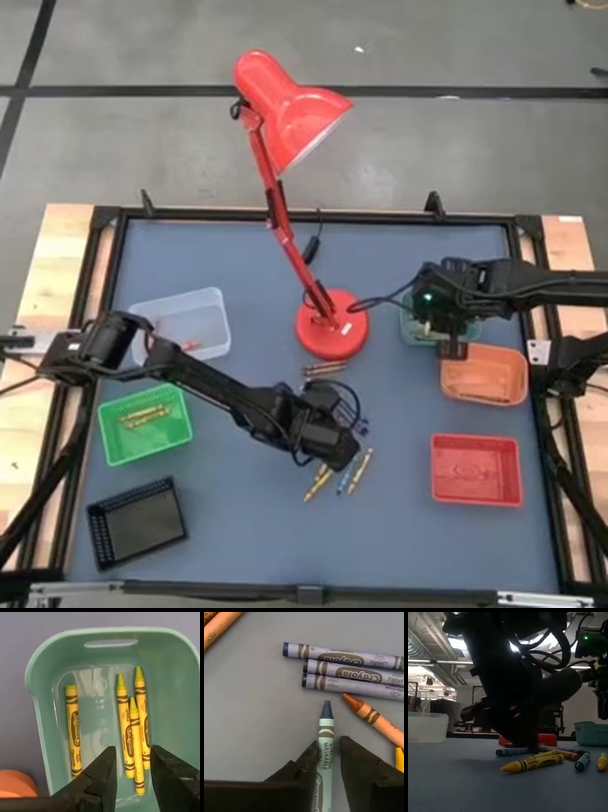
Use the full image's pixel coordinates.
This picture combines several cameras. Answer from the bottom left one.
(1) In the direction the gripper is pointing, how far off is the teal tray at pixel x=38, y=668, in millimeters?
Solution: That'd be 16 mm.
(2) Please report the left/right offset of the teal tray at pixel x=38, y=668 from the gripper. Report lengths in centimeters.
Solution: Close to 5.0 cm to the left.
